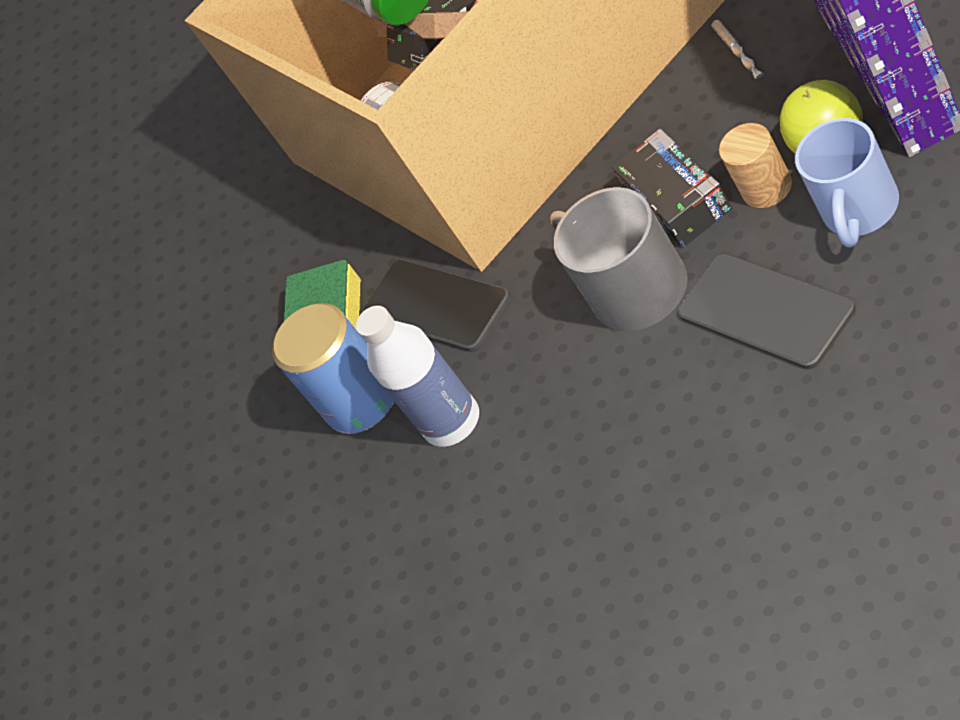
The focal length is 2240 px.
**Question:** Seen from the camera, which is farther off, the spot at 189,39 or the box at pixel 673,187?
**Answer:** the spot at 189,39

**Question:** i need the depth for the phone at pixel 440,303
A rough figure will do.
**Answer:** 2.1 m

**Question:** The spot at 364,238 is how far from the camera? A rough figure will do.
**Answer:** 2.2 m

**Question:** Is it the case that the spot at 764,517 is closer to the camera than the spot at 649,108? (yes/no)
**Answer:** yes

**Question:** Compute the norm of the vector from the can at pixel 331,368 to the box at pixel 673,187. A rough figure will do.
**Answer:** 0.3 m

